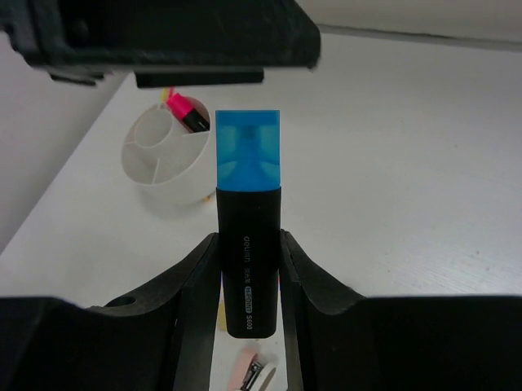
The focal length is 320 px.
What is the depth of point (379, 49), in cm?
50.9
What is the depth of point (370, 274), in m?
0.38
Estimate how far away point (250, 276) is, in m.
0.14
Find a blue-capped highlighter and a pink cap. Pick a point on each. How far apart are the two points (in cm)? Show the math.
Blue-capped highlighter: at (247, 134), depth ≈ 12.7 cm
Pink cap: at (178, 103), depth ≈ 46.6 cm
Difference across the image ≈ 16.1 cm
Depth difference = 46.6 - 12.7 = 33.9 cm
Distance = sqrt(difference across the image^2 + depth difference^2) = sqrt(16.1^2 + 33.9^2) = 37.5 cm
